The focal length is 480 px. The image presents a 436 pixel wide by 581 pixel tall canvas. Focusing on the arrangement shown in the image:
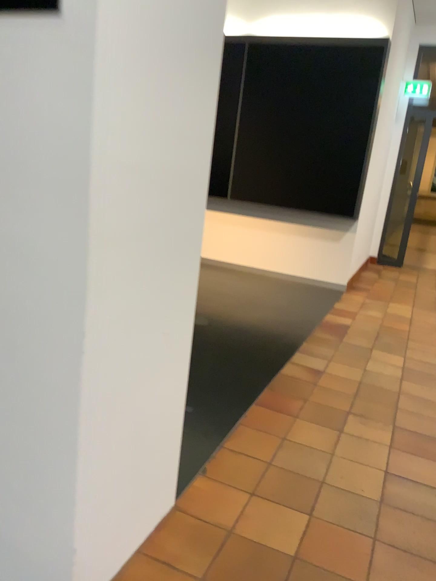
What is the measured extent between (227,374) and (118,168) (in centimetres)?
213

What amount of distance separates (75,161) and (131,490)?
1.05 m

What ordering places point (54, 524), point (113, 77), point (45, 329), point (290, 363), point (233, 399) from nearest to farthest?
1. point (113, 77)
2. point (45, 329)
3. point (54, 524)
4. point (233, 399)
5. point (290, 363)

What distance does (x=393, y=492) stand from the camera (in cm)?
210

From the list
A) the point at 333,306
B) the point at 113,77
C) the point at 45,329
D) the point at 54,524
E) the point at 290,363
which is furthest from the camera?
the point at 333,306

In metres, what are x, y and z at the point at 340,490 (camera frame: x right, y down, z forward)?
(0.53, 0.88, 2.07)

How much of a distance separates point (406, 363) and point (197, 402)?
1.74m

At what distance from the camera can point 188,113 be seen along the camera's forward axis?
139cm

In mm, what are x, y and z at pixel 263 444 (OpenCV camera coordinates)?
(224, 779, 2340)

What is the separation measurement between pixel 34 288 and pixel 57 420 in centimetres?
34

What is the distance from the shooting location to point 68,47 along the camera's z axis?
991mm

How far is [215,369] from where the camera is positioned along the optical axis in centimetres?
312

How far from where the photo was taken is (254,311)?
4328mm

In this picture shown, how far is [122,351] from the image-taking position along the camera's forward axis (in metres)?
1.32

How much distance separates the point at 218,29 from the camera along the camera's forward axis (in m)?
1.41

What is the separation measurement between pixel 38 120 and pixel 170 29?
43 centimetres

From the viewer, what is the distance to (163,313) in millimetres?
1525

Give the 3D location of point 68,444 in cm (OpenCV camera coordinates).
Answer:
(-38, 40, 122)

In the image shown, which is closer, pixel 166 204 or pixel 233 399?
pixel 166 204

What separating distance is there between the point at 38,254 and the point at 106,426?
0.52 metres

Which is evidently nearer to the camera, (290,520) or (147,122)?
(147,122)

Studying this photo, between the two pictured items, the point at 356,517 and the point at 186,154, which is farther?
the point at 356,517

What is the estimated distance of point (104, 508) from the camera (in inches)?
55.9
